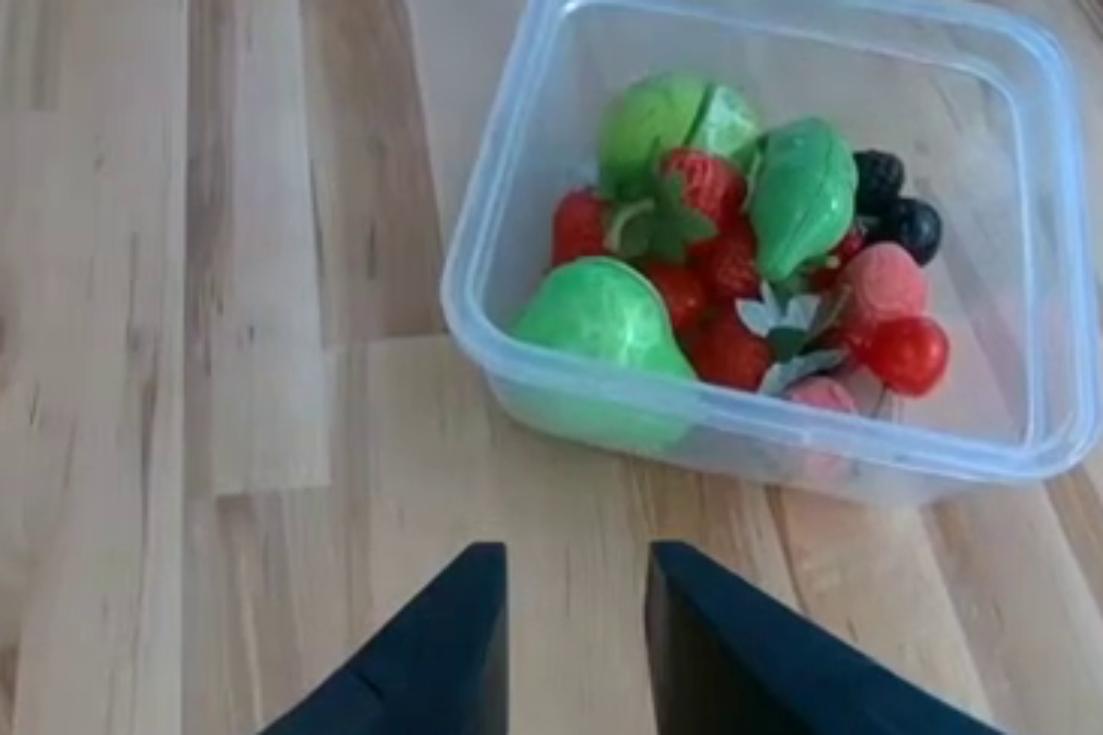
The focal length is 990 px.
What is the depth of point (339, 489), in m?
0.289
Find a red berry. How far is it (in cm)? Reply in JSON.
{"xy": [896, 347], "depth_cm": 30.5}
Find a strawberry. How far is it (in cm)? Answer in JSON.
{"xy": [730, 350], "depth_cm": 30.0}
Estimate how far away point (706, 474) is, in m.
0.303
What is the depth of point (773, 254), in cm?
28.7
